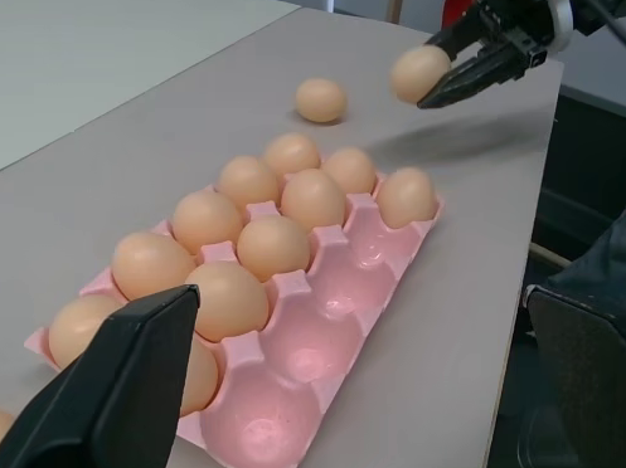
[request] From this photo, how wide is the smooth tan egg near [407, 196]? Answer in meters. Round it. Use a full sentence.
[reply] The smooth tan egg near [407, 196] is roughly 0.04 m across.
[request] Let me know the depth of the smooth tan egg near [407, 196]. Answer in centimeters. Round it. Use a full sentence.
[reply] The smooth tan egg near [407, 196] sits 31 cm from the camera.
